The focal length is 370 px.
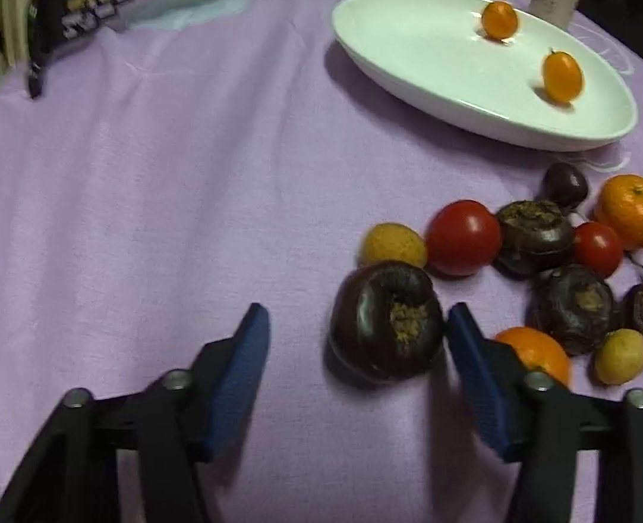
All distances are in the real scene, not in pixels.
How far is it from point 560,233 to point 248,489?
15.8 cm

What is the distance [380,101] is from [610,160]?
0.584 feet

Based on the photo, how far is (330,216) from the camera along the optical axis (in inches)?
6.53

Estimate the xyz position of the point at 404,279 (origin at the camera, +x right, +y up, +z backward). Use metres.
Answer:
(0.027, -0.006, -0.119)

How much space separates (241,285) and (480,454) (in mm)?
113

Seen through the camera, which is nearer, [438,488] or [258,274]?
[438,488]

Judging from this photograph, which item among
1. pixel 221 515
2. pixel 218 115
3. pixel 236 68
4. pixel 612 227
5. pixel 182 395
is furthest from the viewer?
pixel 236 68

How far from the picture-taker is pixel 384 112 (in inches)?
8.33

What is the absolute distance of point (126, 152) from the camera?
0.19 meters

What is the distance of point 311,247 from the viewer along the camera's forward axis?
15.7 cm

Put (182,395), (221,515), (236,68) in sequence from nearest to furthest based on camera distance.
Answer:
(182,395) → (221,515) → (236,68)

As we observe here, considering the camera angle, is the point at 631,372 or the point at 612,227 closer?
the point at 631,372

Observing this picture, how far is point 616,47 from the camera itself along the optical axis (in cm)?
33.3

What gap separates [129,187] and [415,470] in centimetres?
18.4

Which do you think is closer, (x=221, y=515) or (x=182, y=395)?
(x=182, y=395)

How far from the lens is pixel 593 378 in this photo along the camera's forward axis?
12.1 cm

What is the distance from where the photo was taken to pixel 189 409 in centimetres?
7.4

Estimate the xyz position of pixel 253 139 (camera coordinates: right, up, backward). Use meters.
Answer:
(-0.039, 0.067, -0.194)

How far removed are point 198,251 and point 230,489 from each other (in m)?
0.10

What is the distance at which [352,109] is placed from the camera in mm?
212

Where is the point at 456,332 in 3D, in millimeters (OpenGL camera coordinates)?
(42, -23, -109)

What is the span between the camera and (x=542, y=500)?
45 millimetres

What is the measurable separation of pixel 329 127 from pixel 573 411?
0.19 metres
